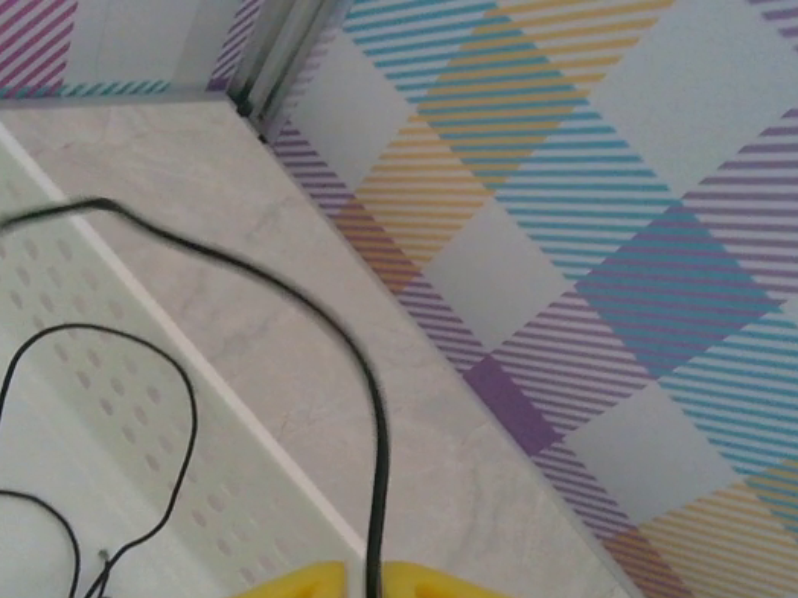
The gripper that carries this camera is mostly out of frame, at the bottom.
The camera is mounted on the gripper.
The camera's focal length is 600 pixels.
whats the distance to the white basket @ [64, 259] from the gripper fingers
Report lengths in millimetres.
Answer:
Roughly 182 mm
